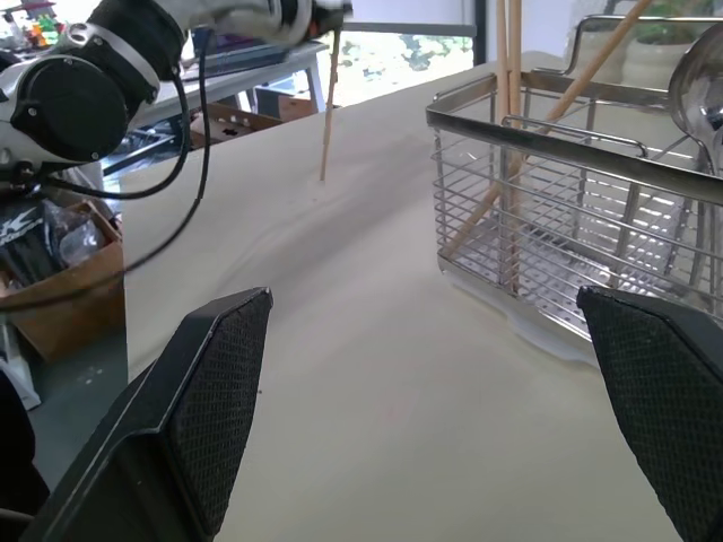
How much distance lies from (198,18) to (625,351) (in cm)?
34.1

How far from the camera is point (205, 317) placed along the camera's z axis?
0.251 ft

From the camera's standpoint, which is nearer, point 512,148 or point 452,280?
point 512,148

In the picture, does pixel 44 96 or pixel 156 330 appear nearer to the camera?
pixel 44 96

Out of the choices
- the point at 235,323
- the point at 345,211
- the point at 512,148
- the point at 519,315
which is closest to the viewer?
the point at 235,323

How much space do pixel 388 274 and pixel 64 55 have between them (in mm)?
265

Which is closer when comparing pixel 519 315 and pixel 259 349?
pixel 259 349

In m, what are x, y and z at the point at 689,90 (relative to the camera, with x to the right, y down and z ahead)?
(0.158, -0.086, 0.209)

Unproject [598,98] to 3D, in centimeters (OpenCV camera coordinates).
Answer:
(13.8, -9.8, 25.2)

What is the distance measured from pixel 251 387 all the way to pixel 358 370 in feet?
0.725

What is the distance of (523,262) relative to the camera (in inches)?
11.61

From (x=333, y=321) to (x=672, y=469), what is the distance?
28.2cm

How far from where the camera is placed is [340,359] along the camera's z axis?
0.312 meters

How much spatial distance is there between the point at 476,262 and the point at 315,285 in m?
0.136

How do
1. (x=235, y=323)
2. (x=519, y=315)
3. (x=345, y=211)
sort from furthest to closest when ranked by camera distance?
1. (x=345, y=211)
2. (x=519, y=315)
3. (x=235, y=323)

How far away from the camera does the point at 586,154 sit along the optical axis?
0.196 m

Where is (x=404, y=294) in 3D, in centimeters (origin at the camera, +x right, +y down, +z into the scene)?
(3.9, 1.9, 35.8)

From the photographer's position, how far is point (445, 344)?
0.308 metres

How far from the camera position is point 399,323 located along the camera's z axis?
13.10 inches

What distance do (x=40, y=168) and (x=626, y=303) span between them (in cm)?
32.3

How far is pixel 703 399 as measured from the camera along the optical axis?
6.4 centimetres

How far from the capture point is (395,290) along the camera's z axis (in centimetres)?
36.2

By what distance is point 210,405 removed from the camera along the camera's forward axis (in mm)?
68
